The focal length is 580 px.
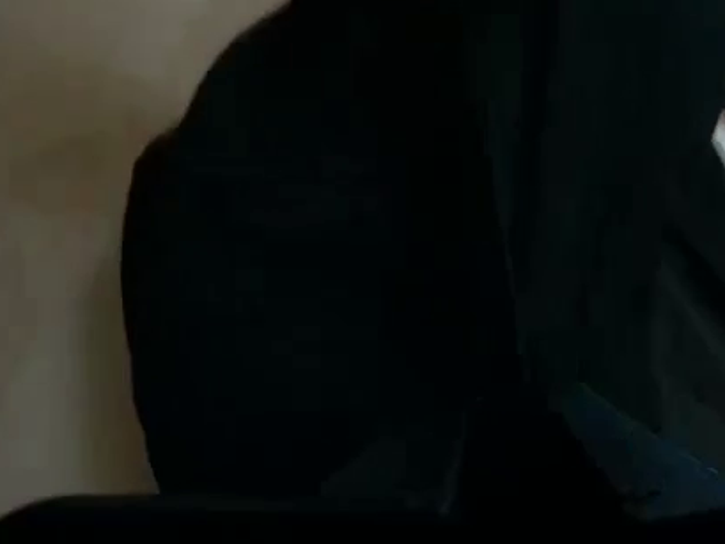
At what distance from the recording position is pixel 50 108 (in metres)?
0.206

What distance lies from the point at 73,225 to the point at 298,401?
0.098 metres

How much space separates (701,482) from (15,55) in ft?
0.762

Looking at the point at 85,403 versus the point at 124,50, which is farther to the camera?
the point at 124,50

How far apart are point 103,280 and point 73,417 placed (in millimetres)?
43

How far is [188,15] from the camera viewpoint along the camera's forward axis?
25.5 cm

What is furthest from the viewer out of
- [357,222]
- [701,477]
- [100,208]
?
[100,208]

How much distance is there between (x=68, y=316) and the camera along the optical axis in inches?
7.08

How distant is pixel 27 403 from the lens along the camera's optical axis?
16.5cm

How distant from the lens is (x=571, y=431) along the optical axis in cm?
7.0

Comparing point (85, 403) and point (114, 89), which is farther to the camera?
point (114, 89)

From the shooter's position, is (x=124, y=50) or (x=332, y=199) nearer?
(x=332, y=199)

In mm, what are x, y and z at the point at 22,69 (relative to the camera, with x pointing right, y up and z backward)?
(-111, 67, -206)

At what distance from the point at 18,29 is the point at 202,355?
0.137 meters

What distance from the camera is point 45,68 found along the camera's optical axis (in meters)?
0.211

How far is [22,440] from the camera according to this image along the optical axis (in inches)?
6.31

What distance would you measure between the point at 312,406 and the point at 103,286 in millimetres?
84

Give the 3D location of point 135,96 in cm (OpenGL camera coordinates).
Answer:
(-8.2, 6.5, -22.5)

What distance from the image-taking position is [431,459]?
6.5cm

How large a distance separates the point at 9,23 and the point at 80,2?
0.028 metres

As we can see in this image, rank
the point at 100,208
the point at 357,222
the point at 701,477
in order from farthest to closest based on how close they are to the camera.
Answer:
1. the point at 100,208
2. the point at 357,222
3. the point at 701,477

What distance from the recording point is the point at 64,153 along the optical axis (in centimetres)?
20.1

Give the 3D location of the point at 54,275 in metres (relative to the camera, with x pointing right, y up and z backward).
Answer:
(-0.090, -0.001, -0.183)
